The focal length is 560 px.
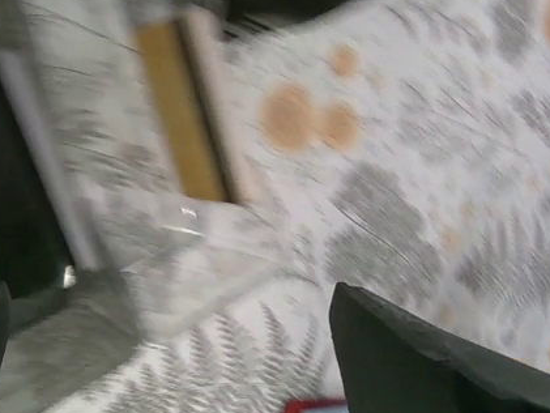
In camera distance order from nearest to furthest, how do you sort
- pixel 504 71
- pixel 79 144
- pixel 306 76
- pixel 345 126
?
pixel 79 144 < pixel 306 76 < pixel 345 126 < pixel 504 71

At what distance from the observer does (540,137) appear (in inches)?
19.79

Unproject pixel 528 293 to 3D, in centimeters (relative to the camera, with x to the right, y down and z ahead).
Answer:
(21.4, 7.6, 52.1)

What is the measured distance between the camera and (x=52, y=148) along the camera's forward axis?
0.193 meters

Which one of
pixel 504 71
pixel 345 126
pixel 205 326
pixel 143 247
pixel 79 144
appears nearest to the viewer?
pixel 79 144

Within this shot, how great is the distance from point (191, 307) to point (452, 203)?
0.227 m

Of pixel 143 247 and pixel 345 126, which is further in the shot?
pixel 345 126

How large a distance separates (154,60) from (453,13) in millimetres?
246

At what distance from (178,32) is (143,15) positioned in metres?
0.046

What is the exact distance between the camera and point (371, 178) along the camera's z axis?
0.382m

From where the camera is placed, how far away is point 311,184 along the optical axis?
349mm

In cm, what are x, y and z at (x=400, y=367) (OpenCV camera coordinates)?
(2.3, 3.0, 10.9)

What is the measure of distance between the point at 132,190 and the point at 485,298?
0.325m

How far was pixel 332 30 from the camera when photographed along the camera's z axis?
13.67 inches

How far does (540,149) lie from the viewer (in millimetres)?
505

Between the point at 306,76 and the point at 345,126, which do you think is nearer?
the point at 306,76

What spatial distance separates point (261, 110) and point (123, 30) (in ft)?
0.299

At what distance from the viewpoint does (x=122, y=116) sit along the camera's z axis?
0.875 ft

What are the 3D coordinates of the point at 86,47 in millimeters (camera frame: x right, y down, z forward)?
(-87, -74, 252)

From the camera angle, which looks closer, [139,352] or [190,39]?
[190,39]

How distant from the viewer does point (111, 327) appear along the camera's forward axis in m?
0.275

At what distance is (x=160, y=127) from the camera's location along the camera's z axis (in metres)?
0.277

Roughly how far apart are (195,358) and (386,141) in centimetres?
18.9
